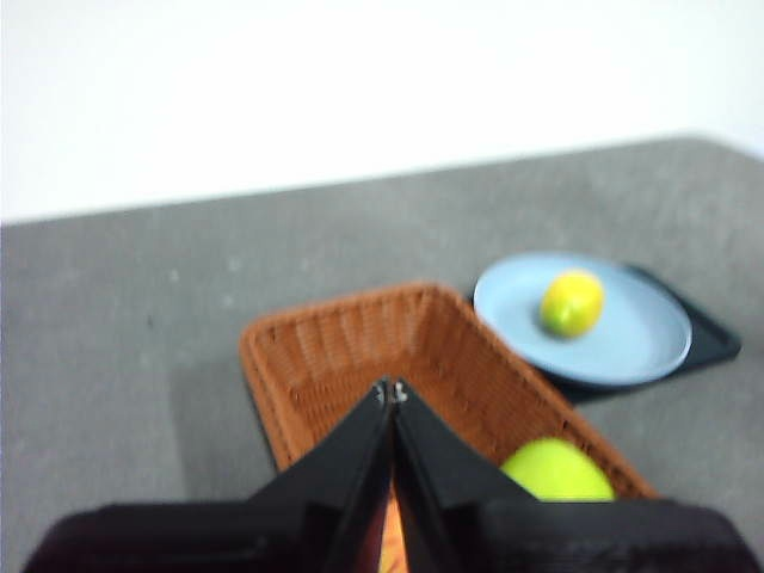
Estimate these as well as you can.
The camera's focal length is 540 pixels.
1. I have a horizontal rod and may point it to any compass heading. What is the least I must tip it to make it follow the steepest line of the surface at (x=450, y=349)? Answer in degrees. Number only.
70
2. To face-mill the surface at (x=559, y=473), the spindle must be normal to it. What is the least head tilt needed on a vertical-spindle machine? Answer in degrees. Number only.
7
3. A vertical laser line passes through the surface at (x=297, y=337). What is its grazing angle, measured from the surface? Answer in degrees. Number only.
21
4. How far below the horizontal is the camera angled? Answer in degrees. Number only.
34
